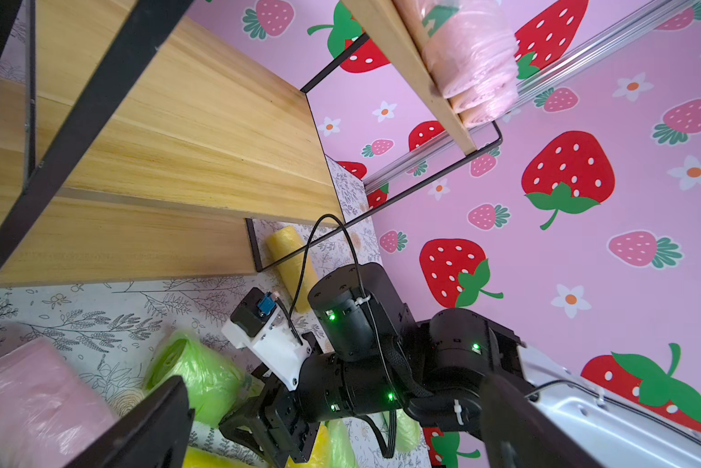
[request] Would the pink roll at (30, 415) survive a crop that discards the right half of the image?
[reply] Yes
[request] Project the centers of the pink roll at (30, 415) and the yellow plastic roll at (283, 242) onto the image's horizontal axis. Which end of the resulting interval, right or left, comes from the pink roll at (30, 415)?
[reply] Left
[request] If the camera's near clipping plane were pushed steadily outward, which of the yellow plastic roll at (283, 242) or the pink roll at (30, 415) would get clipped first?
[reply] The pink roll
[request] If a sensor reports each object's distance from the lens in meters, which reading would be higher, the pink roll at (30, 415) or the yellow plastic roll at (283, 242)?
[reply] The yellow plastic roll
[request] If objects were handed over in order from the top of the image to the bottom, which of the green roll at (213, 380) or the yellow plastic roll at (283, 242) would be handed over first?
[reply] The yellow plastic roll
